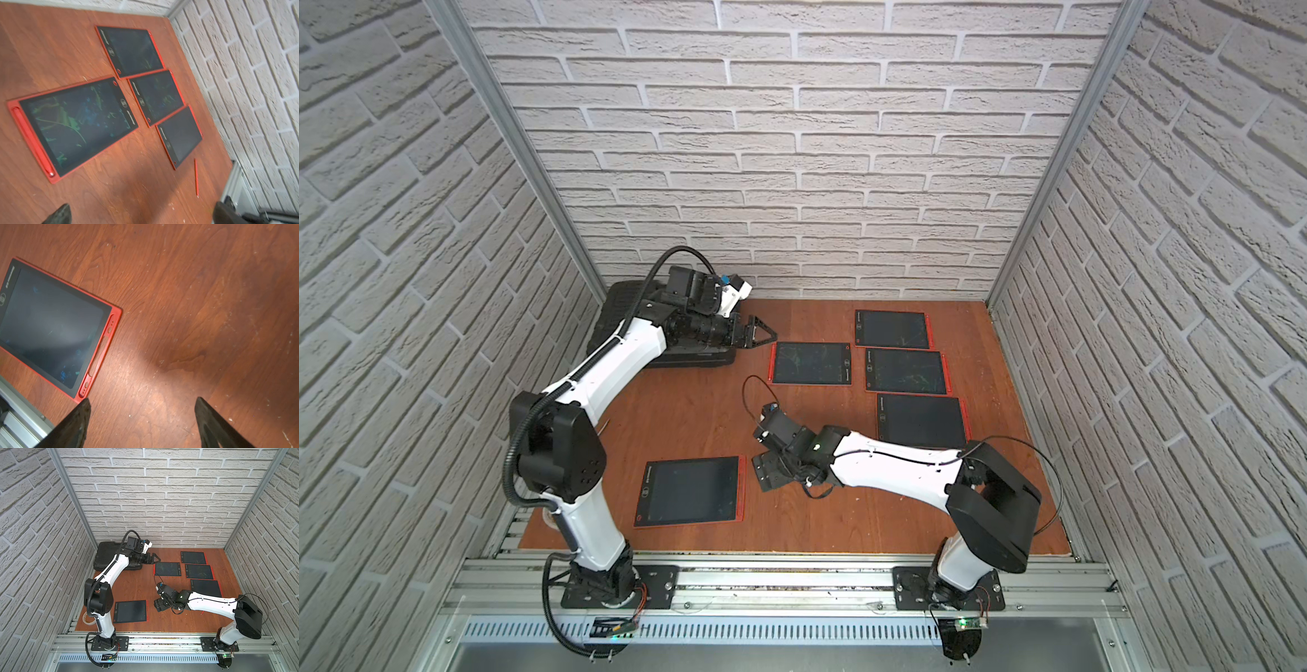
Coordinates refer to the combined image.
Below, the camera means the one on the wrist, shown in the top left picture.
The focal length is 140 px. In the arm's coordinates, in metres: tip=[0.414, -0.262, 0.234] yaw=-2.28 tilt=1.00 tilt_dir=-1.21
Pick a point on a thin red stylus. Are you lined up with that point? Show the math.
Thin red stylus: at (196, 177)
Where the gripper would land, going straight down: (72, 191)
Error right in the image ≈ 0.379 m
Error up in the image ≈ 0.026 m
Image right, in the arm's axes = (cos(yaw), sin(yaw)) = (cos(-2.28), sin(-2.28)) = (-0.651, -0.759)
Image up, in the arm's axes = (-sin(yaw), cos(yaw)) = (0.759, -0.651)
Move = error right × image right + error up × image up = 0.379 × (-0.651, -0.759) + 0.026 × (0.759, -0.651) = (-0.227, -0.305) m
New position = tip + move = (0.414, -0.262) + (-0.227, -0.305) = (0.187, -0.567) m
Length of the move = √((-0.227)² + (-0.305)²) = 0.380 m
Lined up (within 0.02 m)? 0.380 ≥ 0.02, so no
